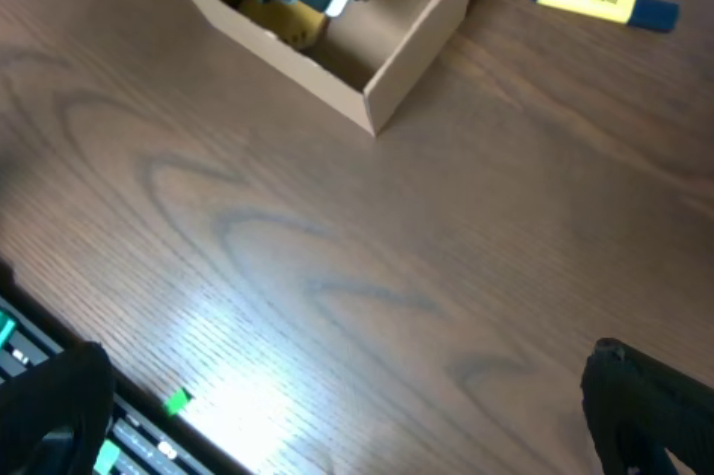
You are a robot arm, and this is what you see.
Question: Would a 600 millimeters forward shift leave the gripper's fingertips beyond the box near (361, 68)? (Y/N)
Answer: Y

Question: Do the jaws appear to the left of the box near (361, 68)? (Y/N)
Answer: Y

